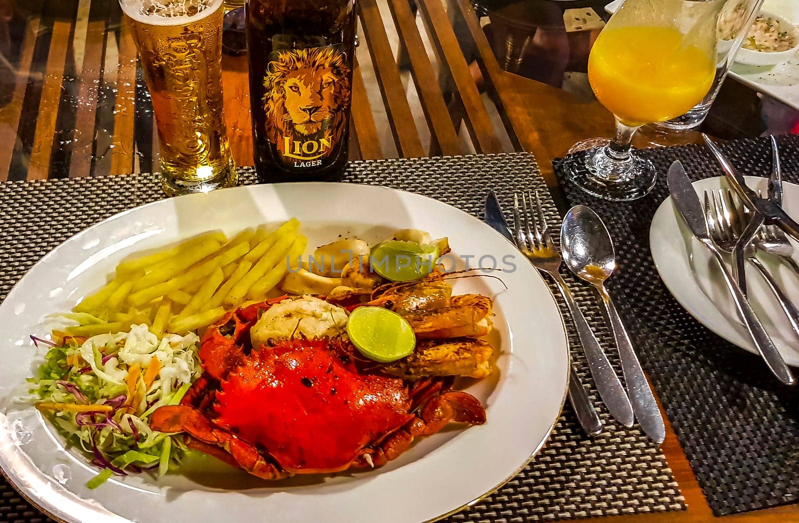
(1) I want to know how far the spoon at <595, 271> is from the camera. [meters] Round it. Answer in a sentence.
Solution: In camera coordinates, the spoon at <595, 271> has a depth of 0.54 meters.
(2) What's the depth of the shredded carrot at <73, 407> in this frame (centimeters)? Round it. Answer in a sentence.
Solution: Measured from the camera, the shredded carrot at <73, 407> is 42 centimeters away.
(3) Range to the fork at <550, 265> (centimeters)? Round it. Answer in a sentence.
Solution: From the lens, the fork at <550, 265> is about 53 centimeters away.
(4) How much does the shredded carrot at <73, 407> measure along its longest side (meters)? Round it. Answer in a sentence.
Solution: Taking its longest dimension, the shredded carrot at <73, 407> measures about 0.04 meters.
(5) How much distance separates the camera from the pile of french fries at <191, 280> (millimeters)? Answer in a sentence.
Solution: Seen from the camera, the pile of french fries at <191, 280> lies at a depth of 481 millimeters.
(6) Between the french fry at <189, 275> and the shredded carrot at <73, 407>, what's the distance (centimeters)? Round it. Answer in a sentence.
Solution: The french fry at <189, 275> and the shredded carrot at <73, 407> are 11 centimeters apart.
